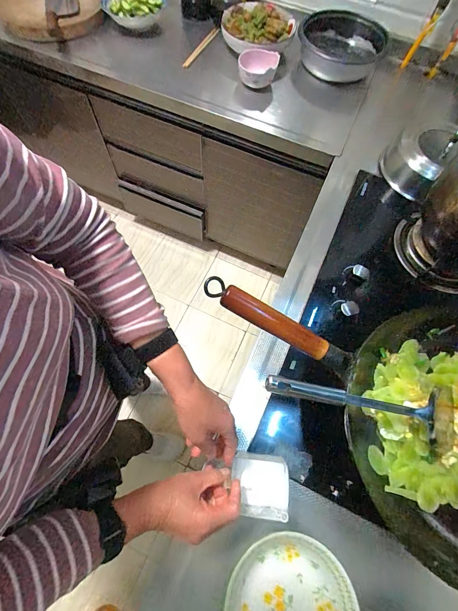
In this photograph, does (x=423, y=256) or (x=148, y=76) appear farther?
(x=148, y=76)

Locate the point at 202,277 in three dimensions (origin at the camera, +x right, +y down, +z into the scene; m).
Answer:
(-0.141, -0.150, 1.513)

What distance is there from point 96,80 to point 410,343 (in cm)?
112.9

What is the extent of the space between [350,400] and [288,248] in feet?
3.260

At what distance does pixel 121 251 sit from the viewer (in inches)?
13.61

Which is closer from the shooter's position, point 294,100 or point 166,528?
point 166,528

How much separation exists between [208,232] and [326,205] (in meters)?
0.555

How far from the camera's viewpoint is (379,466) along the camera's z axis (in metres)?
0.437

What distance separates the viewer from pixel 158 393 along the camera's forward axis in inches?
48.35

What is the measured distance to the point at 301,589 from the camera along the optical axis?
449mm

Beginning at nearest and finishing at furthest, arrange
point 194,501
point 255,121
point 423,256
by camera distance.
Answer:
point 194,501, point 423,256, point 255,121

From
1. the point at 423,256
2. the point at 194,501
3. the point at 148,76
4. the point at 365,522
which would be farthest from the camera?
the point at 148,76

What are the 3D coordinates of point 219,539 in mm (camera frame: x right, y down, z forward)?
(-16, 358, 481)

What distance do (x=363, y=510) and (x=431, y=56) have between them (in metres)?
1.288

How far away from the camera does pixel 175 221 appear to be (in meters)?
1.365

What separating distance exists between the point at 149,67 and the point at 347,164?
76.8 centimetres

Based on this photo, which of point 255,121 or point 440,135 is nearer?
point 440,135

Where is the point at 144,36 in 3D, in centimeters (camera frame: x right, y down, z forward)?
(-26.8, -85.1, 89.3)

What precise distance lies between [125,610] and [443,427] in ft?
3.905

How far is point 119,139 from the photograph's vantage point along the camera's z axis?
3.585ft

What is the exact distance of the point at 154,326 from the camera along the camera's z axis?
1.188 ft

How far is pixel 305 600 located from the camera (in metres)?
0.446

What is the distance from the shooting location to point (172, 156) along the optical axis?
1057 mm
